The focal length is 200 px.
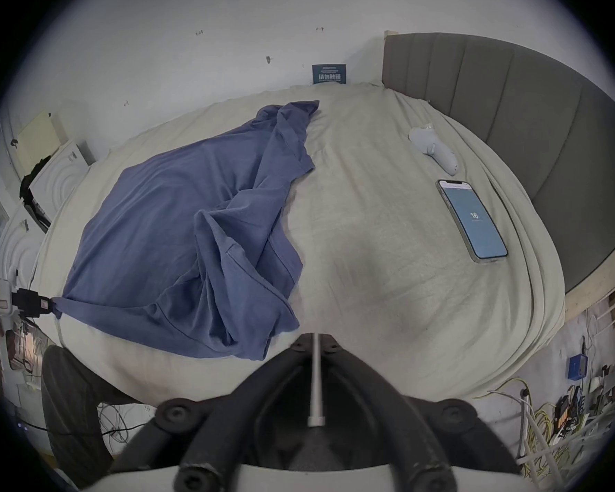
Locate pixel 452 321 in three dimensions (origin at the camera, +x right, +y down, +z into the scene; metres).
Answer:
(0.139, 0.072, 0.146)

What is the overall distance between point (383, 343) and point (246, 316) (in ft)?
0.391

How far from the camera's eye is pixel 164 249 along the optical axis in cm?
23.0

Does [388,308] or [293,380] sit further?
[388,308]

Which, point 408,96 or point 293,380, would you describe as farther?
point 408,96

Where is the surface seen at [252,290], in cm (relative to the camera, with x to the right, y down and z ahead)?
(-4.5, 3.6, 15.2)

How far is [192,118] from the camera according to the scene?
25.01 inches

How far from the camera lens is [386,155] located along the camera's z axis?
11.56 inches

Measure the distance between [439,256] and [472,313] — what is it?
0.074 m

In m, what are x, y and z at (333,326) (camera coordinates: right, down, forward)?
(0.022, 0.071, 0.163)

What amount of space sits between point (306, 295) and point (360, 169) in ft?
0.677

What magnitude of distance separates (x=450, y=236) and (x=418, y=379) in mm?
169

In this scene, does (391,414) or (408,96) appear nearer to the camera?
(391,414)

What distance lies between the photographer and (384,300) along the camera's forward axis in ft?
0.553

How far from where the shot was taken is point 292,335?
161 mm

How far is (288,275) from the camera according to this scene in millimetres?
193

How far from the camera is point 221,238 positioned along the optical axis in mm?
169

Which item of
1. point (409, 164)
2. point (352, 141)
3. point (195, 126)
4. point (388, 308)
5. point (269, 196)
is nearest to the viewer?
point (388, 308)

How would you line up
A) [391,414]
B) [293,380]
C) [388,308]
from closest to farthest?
[391,414]
[293,380]
[388,308]

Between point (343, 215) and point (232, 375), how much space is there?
0.211 meters

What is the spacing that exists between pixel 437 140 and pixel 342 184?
0.717 feet

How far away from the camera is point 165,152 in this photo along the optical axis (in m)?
0.432

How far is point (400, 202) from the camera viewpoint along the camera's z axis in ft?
0.772
